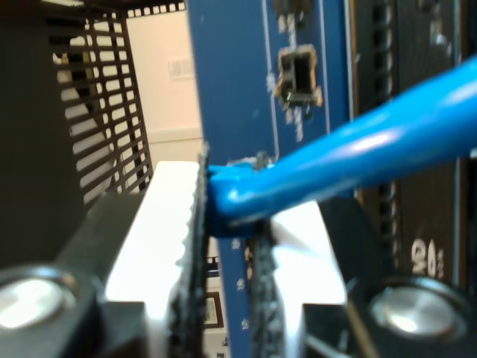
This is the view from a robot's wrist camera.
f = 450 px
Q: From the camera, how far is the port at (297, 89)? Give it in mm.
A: 131 mm
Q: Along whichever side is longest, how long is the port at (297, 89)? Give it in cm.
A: 1.6 cm
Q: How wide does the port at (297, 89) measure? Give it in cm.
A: 1.0 cm
